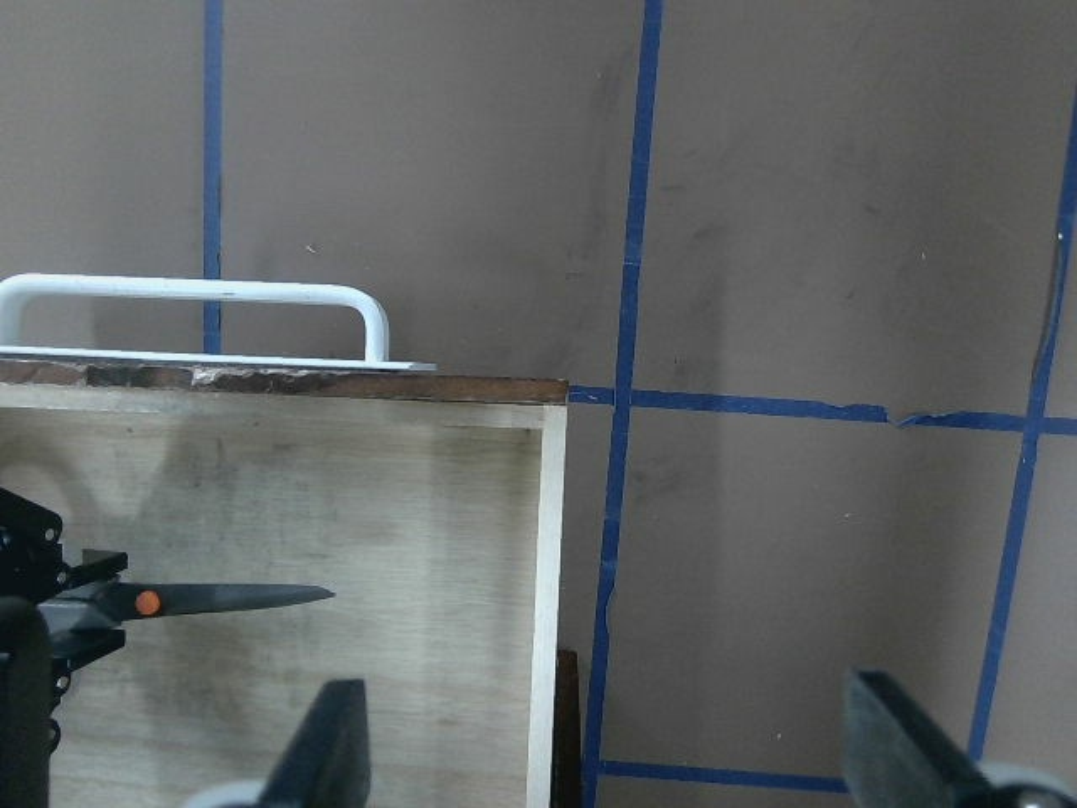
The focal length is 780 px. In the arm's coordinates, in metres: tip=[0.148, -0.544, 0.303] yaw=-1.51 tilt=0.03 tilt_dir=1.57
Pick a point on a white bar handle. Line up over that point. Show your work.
White bar handle: at (21, 287)
Going straight down, the gripper lands at: (584, 453)
Offset right in the picture ~ -0.237 m
Offset up in the picture ~ 0.098 m
Picture right, in the arm's axes = (cos(yaw), sin(yaw)) = (cos(-1.51), sin(-1.51)) = (0.061, -0.998)
Picture up, in the arm's axes = (-sin(yaw), cos(yaw)) = (0.998, 0.061)
Move = offset right * picture right + offset up * picture up = -0.237 * (0.061, -0.998) + 0.098 * (0.998, 0.061) = (0.083, 0.243) m
New position = tip + move = (0.148, -0.544) + (0.083, 0.243) = (0.231, -0.301) m
Distance to move = sqrt(0.083**2 + 0.243**2) = 0.257 m
Lined up to begin with (within 0.02 m)? 0.257 >= 0.02, so no
